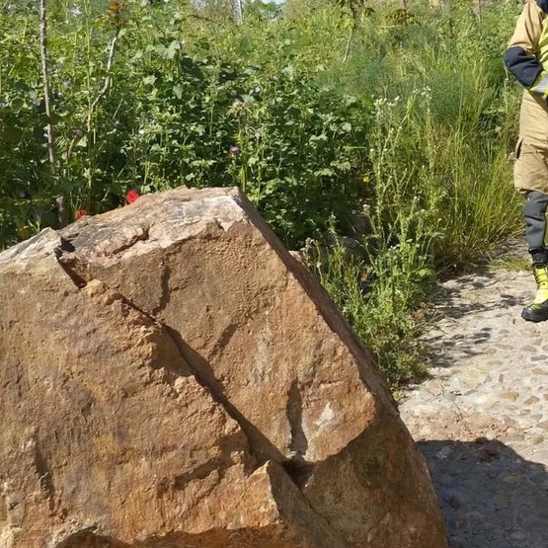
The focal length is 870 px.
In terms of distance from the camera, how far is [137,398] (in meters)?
2.32

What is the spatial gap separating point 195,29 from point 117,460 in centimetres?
577

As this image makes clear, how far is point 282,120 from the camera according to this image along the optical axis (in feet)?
17.2

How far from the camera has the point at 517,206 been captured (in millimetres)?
6450

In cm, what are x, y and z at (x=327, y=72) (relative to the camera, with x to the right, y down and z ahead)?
(44, -166, 728)

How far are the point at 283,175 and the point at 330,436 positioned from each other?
296 cm

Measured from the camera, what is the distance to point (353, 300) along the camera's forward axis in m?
4.82

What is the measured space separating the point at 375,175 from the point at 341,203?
472 millimetres

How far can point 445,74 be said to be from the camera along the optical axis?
7451 millimetres

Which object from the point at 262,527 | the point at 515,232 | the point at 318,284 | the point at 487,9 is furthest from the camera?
the point at 487,9

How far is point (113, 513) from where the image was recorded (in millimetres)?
2293

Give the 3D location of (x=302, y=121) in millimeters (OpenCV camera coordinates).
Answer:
(180, -938, 5433)

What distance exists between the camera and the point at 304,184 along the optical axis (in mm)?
5169

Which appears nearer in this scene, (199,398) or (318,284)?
(199,398)

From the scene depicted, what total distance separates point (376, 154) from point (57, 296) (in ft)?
12.9

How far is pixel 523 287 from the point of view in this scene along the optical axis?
5.62 metres

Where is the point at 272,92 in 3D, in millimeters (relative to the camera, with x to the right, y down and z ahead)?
(-9, -1099, 5341)

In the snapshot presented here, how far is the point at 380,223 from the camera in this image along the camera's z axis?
578 cm

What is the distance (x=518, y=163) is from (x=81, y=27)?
2.68 meters

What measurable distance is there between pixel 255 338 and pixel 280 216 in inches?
107

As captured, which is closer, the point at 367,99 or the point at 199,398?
the point at 199,398

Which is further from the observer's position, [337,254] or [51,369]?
[337,254]

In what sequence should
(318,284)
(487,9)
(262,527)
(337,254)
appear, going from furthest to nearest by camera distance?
(487,9) > (337,254) > (318,284) > (262,527)
